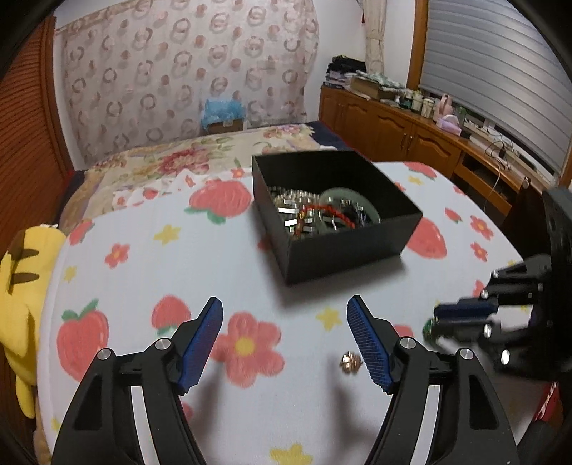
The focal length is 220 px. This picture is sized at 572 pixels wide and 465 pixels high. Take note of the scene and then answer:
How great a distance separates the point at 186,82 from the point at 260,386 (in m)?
2.04

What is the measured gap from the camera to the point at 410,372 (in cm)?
5.7

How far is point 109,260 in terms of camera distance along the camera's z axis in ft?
0.60

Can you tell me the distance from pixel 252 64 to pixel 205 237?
6.483 feet

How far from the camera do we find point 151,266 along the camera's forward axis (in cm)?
18.3

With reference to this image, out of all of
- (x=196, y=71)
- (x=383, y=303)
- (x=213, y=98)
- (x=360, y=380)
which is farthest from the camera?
(x=213, y=98)

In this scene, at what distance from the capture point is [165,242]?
8.05 inches

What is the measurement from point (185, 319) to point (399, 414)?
6.16 inches

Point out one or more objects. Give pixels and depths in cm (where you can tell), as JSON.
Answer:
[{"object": "worktop", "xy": [221, 264], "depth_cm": 19.0}, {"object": "black box", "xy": [340, 228]}, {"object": "small gold-toned brooch", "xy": [351, 363], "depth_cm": 13.4}]

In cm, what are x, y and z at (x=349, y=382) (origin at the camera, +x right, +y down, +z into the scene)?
(4.4, 9.7, 12.6)

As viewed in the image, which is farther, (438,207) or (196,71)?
(196,71)

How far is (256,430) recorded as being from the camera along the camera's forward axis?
0.10 m

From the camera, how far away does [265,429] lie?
10.2cm

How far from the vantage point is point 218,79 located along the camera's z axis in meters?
1.43

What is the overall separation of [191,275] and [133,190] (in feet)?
2.70

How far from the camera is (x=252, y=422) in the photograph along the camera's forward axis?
10.5 centimetres

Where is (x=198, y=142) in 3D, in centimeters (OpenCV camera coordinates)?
(-48.8, -55.9, 106.5)

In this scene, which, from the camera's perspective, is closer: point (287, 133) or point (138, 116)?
point (287, 133)
